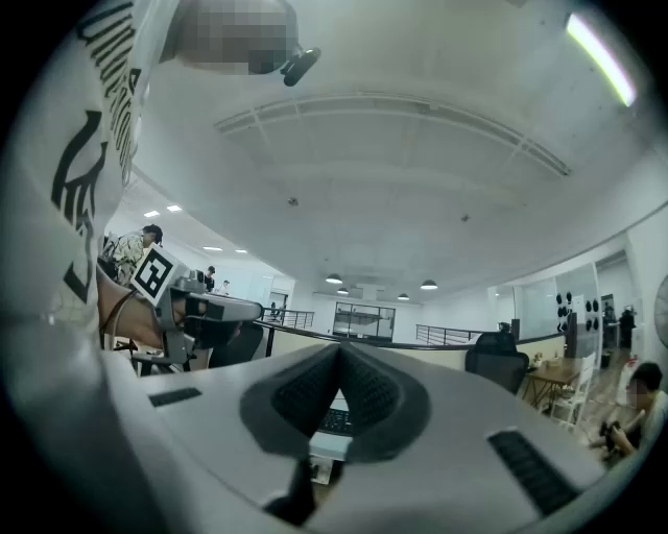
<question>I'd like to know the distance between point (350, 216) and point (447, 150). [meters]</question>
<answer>about 2.410 meters</answer>
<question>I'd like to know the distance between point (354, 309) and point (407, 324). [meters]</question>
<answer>about 2.678 meters</answer>
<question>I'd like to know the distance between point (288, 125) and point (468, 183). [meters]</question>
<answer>about 3.197 meters</answer>
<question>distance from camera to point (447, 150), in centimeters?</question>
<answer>about 182.4 centimeters</answer>
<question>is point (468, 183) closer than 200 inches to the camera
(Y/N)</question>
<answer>Y</answer>
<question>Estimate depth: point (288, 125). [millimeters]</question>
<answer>about 1826 millimeters</answer>
